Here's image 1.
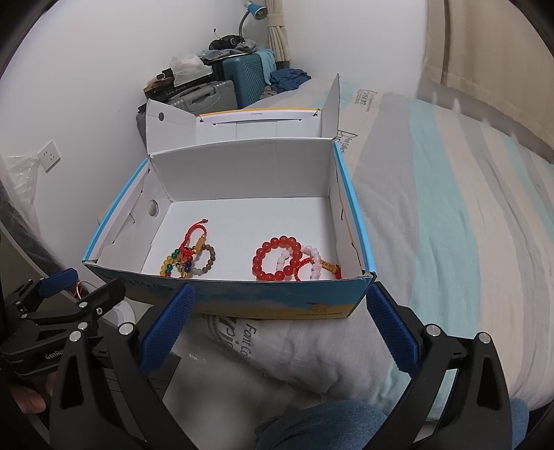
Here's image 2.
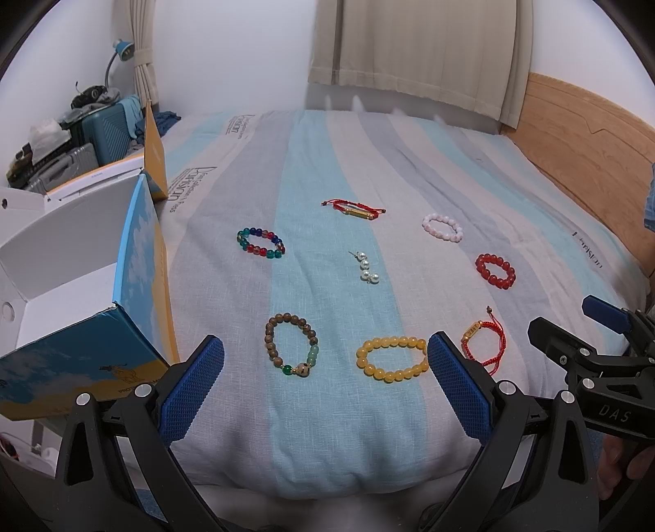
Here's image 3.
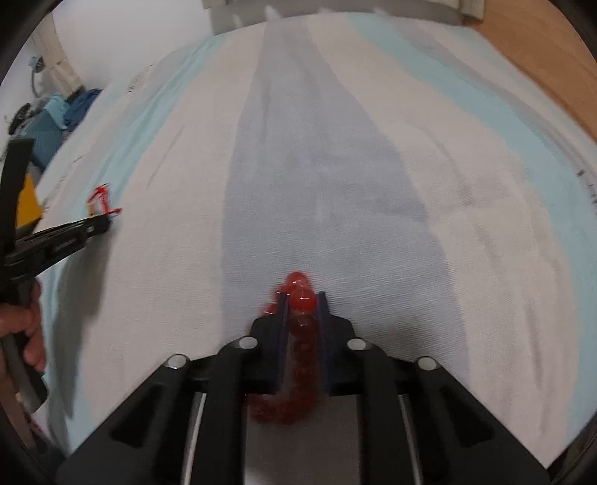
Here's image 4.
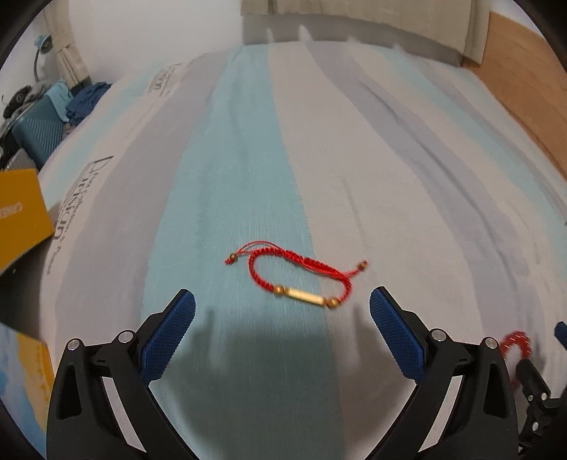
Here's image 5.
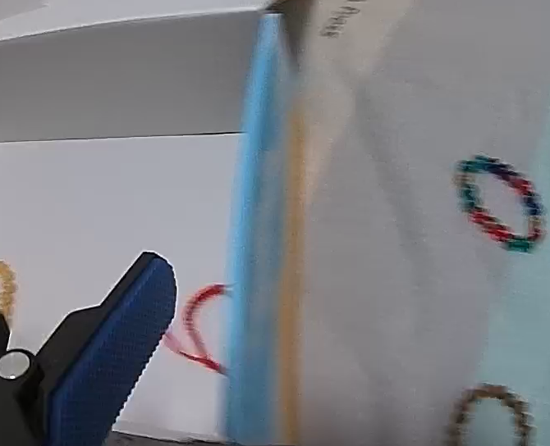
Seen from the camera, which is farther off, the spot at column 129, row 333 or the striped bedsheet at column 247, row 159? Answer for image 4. The striped bedsheet at column 247, row 159 lies farther out.
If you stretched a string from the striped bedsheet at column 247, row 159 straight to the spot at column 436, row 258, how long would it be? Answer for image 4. Roughly 23.3 cm.
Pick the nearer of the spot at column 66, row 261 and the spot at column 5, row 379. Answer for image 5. The spot at column 5, row 379.
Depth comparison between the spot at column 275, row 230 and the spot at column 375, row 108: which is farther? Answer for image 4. The spot at column 375, row 108, by depth.
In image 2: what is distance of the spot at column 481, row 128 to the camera That's 118.4 cm.
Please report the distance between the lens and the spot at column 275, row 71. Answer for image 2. Estimated at 94.6 cm.
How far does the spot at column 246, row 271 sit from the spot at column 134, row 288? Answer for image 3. Around 9.8 cm.
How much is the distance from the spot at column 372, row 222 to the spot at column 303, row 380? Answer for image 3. The distance is about 10.6 cm.
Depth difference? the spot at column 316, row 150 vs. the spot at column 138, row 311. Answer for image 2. It's 55.4 cm farther away.
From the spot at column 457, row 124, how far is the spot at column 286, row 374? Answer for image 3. About 29.5 cm.
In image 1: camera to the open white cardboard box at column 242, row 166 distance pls Roughly 35.2 cm.
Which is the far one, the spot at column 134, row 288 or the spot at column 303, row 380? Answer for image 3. the spot at column 134, row 288
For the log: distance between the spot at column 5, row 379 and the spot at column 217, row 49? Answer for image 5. I get 27.2 cm.
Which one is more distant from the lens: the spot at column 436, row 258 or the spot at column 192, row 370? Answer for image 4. The spot at column 436, row 258 is the farther one.
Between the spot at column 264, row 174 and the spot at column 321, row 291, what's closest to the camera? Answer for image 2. The spot at column 321, row 291 is in front.
